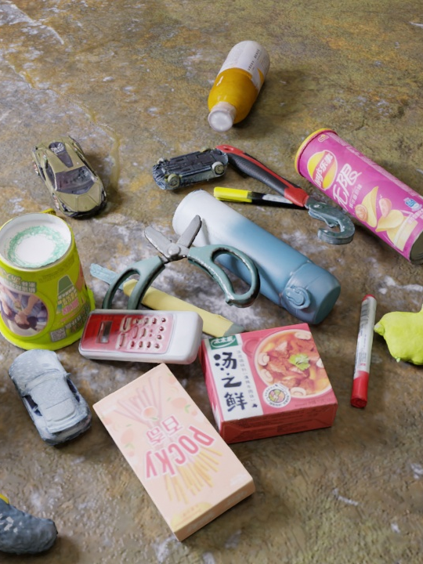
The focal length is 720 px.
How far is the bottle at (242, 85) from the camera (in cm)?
107.5
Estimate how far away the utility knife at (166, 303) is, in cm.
81.4
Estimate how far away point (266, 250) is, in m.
0.788
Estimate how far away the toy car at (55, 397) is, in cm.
72.2
